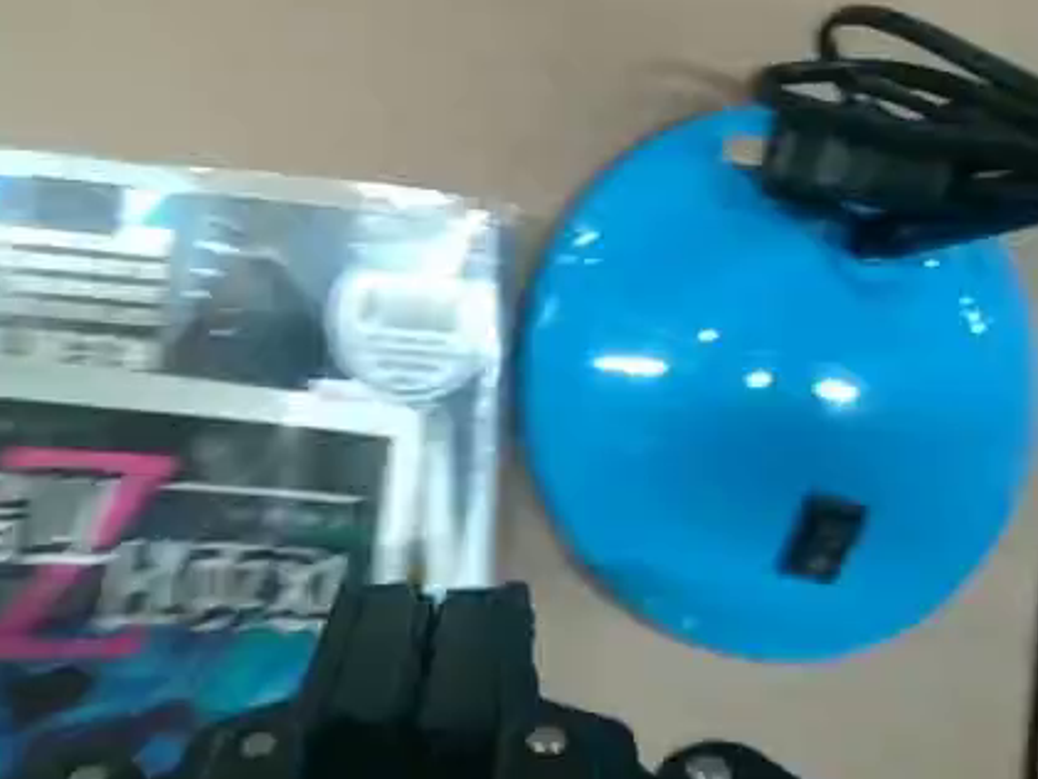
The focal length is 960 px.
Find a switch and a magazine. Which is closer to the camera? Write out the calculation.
Switch: pixel (824, 536), depth: about 20.8 cm
Magazine: pixel (20, 479), depth: about 18.1 cm
Comparison: 18.1 < 20.8
Closer to the camera: magazine
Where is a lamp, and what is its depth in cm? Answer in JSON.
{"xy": [758, 405], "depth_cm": 23.5}
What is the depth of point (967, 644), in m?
0.252
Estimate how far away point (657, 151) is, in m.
0.231
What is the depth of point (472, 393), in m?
0.220
